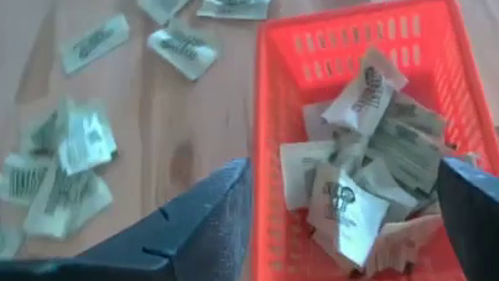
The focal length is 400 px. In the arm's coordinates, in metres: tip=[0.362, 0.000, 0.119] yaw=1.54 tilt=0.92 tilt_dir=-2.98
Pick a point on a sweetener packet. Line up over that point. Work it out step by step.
Sweetener packet: pixel (307, 154)
Going straight down, the gripper lands at: (382, 247)
Gap right in the picture ~ -0.036 m
Gap up in the picture ~ 0.049 m
Picture right, in the arm's axes = (cos(yaw), sin(yaw)) = (cos(1.54), sin(1.54)) = (0.031, 1.000)
Picture up, in the arm's axes = (-sin(yaw), cos(yaw)) = (-1.000, 0.031)
Move = gap right * picture right + gap up * picture up = -0.036 * (0.031, 1.000) + 0.049 * (-1.000, 0.031) = (-0.050, -0.034) m
Goal = tip + move = (0.362, 0.000) + (-0.050, -0.034) = (0.312, -0.034) m
Distance to move = sqrt((-0.050)**2 + (-0.034)**2) = 0.060 m
Lined up already (within 0.02 m)? 0.060 >= 0.02, so no
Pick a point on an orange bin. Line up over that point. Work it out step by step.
Orange bin: pixel (312, 46)
Going straight down, the gripper lands at: (382, 247)
Gap right in the picture ~ -0.032 m
Gap up in the picture ~ 0.117 m
Picture right, in the arm's axes = (cos(yaw), sin(yaw)) = (cos(1.54), sin(1.54)) = (0.031, 1.000)
Picture up, in the arm's axes = (-sin(yaw), cos(yaw)) = (-1.000, 0.031)
Move = gap right * picture right + gap up * picture up = -0.032 * (0.031, 1.000) + 0.117 * (-1.000, 0.031) = (-0.118, -0.028) m
Goal = tip + move = (0.362, 0.000) + (-0.118, -0.028) = (0.244, -0.028) m
Distance to move = sqrt((-0.118)**2 + (-0.028)**2) = 0.121 m
Lined up already (within 0.02 m)? 0.121 >= 0.02, so no
